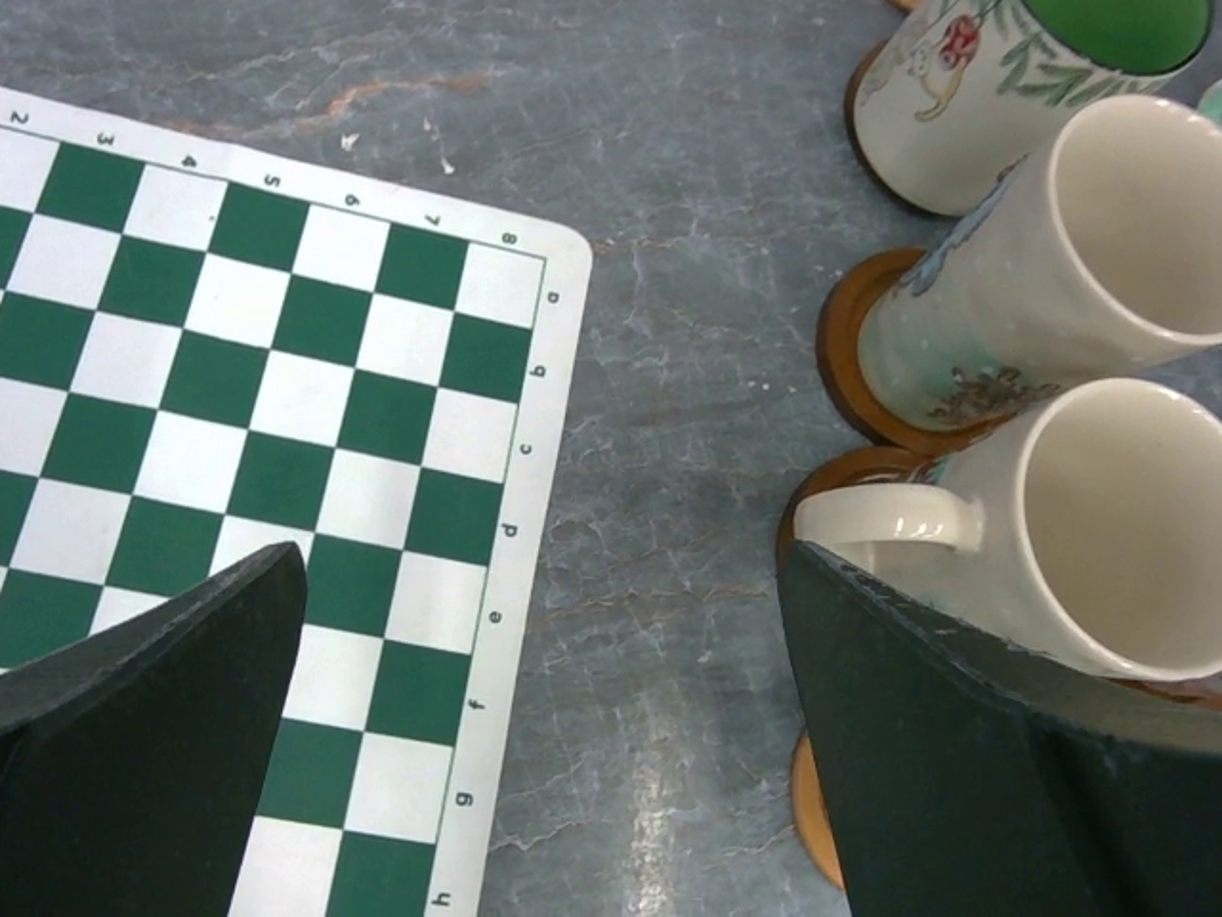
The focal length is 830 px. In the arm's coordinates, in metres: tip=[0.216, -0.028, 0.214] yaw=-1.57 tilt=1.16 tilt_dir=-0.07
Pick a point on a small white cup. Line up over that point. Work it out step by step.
Small white cup: at (1081, 533)
Spot straight below the gripper: (463, 637)
Offset right in the picture: about 0.220 m
Offset up in the picture: about 0.033 m
Picture right, in the arm's axes = (cos(yaw), sin(yaw)) = (cos(-1.57), sin(-1.57)) = (0.001, -1.000)
Picture up, in the arm's axes = (-sin(yaw), cos(yaw)) = (1.000, 0.001)
Move = offset right * picture right + offset up * picture up = 0.220 * (0.001, -1.000) + 0.033 * (1.000, 0.001) = (0.033, -0.220) m
New position = tip + move = (0.216, -0.028) + (0.033, -0.220) = (0.249, -0.248) m
Distance to move = sqrt(0.033^2 + (-0.220)^2) = 0.222 m
Lined up before moving (within 0.02 m)? 0.222 >= 0.02, so no
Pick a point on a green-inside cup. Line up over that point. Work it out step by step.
Green-inside cup: at (1119, 39)
Spot straight below the gripper: (463, 637)
Offset right in the picture: about 0.270 m
Offset up in the picture: about 0.250 m
Picture right, in the arm's axes = (cos(yaw), sin(yaw)) = (cos(-1.57), sin(-1.57)) = (0.001, -1.000)
Picture up, in the arm's axes = (-sin(yaw), cos(yaw)) = (1.000, 0.001)
Move = offset right * picture right + offset up * picture up = 0.270 * (0.001, -1.000) + 0.250 * (1.000, 0.001) = (0.250, -0.270) m
New position = tip + move = (0.216, -0.028) + (0.250, -0.270) = (0.466, -0.298) m
Distance to move = sqrt(0.250^2 + (-0.270)^2) = 0.368 m
Lined up before moving (within 0.02 m)? 0.368 >= 0.02, so no
